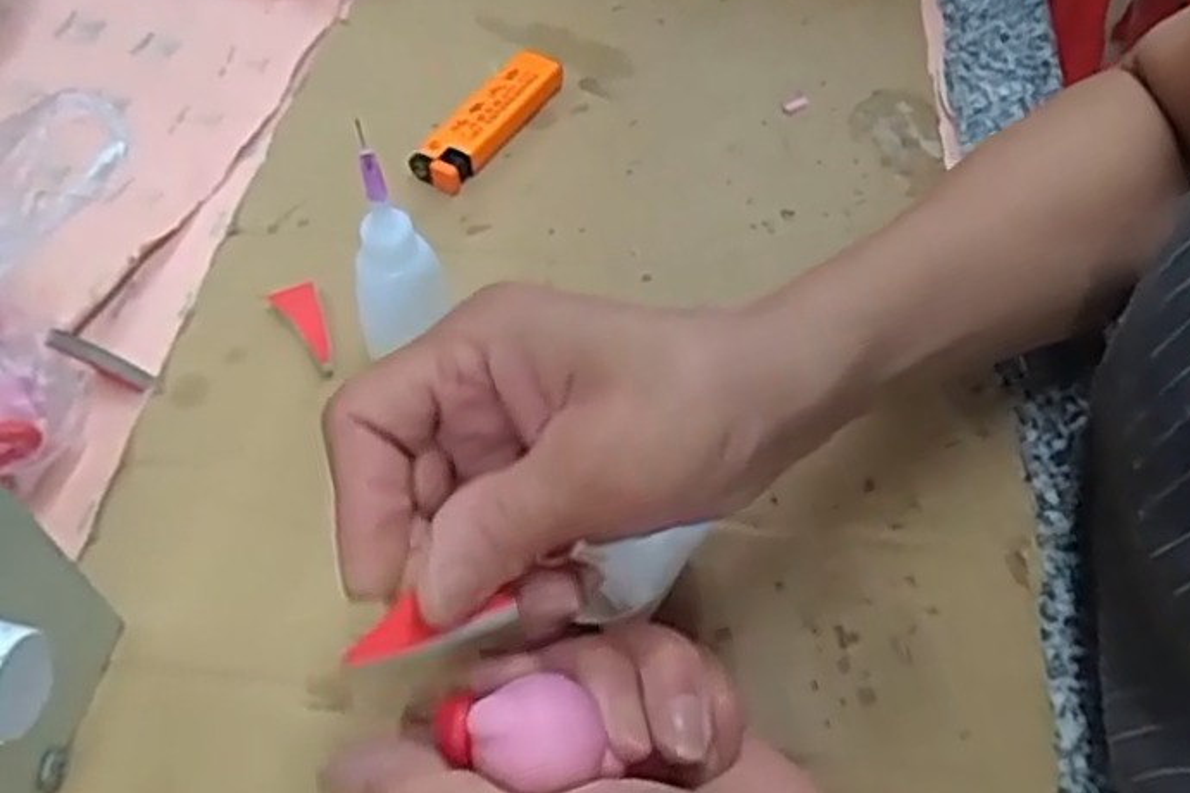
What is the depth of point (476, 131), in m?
0.449
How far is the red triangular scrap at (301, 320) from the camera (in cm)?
38.0
